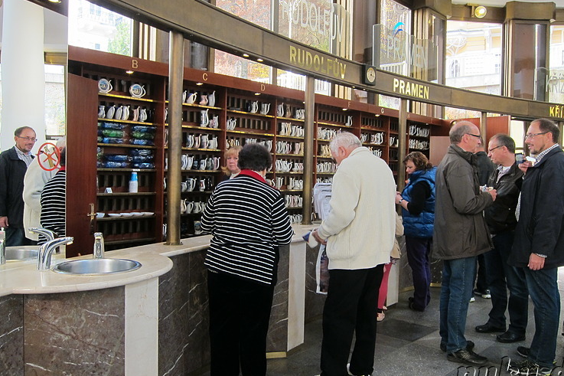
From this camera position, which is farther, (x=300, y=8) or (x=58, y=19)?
(x=300, y=8)

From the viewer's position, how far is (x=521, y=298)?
13.7 feet

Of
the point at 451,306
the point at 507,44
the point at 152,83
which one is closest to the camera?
the point at 451,306

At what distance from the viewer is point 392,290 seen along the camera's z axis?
5.32m

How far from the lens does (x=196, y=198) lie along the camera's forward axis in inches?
287

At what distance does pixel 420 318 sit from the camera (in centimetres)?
490

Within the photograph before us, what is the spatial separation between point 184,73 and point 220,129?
1082 mm

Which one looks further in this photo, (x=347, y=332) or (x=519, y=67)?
(x=519, y=67)

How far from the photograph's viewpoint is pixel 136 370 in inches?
104

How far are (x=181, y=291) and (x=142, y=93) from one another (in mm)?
3926

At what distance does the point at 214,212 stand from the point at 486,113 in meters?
5.76

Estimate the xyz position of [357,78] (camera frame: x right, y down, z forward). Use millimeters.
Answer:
(821, -1186, 5388)

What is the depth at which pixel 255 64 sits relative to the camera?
7.95m

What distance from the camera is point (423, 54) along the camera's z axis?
6.79 metres

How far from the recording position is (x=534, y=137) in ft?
11.7

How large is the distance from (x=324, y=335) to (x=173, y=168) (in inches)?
60.4

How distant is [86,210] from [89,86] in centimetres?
92

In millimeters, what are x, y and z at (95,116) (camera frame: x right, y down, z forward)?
(-1406, -542, 3770)

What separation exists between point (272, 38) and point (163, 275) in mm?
2220

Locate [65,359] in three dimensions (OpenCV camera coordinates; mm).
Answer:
(-1045, 827, 2427)

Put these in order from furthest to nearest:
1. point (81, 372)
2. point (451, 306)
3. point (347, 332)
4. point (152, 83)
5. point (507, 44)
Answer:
1. point (507, 44)
2. point (152, 83)
3. point (451, 306)
4. point (347, 332)
5. point (81, 372)

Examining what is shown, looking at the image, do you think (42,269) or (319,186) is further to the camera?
(319,186)

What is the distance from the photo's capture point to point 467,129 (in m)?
3.76
